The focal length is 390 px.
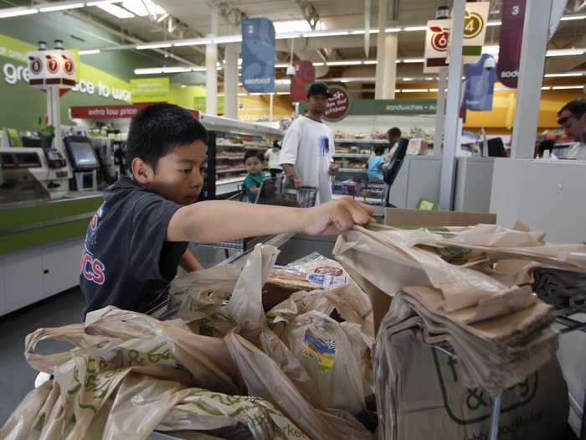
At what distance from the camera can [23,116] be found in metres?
10.6

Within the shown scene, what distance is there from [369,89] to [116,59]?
12.6 m

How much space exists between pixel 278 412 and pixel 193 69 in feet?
56.6

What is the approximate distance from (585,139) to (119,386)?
412 centimetres

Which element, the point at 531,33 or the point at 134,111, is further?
the point at 134,111

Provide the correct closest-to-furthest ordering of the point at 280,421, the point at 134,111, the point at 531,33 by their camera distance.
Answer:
the point at 280,421 < the point at 531,33 < the point at 134,111

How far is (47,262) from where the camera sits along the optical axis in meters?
3.66

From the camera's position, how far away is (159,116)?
1.14 meters

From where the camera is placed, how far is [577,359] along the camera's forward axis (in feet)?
2.83

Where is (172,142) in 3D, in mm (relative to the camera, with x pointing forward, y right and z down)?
(1096, -337, -217)

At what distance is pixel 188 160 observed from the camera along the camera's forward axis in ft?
3.63

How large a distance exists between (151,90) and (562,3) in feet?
42.0

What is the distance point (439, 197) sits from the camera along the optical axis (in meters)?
2.99

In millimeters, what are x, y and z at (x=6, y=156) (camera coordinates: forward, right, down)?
(3438, -2507, -556)

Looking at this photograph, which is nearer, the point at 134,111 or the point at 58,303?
the point at 58,303

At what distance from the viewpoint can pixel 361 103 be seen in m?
11.1

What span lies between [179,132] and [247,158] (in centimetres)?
403

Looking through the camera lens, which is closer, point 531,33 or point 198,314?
point 198,314

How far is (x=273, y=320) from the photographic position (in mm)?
902

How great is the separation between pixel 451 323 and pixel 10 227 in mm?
3767

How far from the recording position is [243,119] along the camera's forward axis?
1950 centimetres

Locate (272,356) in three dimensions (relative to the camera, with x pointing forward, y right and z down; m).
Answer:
(0.80, -0.04, 0.28)

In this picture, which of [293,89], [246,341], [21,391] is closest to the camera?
[246,341]
